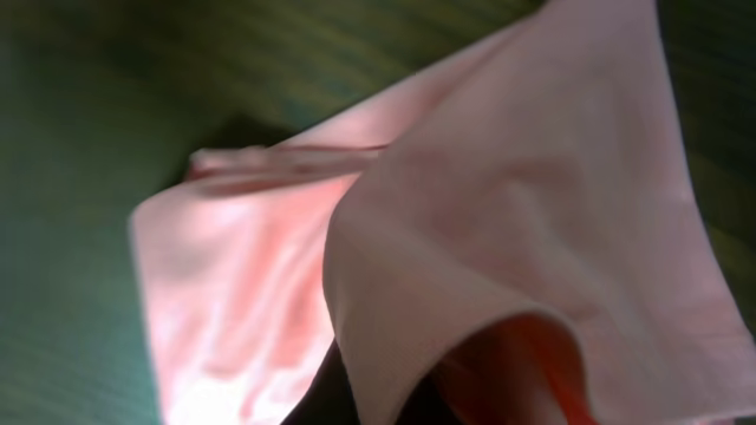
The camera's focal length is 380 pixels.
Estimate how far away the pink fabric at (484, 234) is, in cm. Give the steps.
Actual size: about 26.5 cm
Endpoints: (143, 290), (694, 200)
Apparent size = sqrt((694 - 143)^2 + (290 - 200)^2) = 558 px
Distance = focal length * actual size / apparent size = 380 * 26.5 / 558 = 18.0 cm
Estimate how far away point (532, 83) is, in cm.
17.2
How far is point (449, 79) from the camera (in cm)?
17.1
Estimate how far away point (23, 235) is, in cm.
18.7
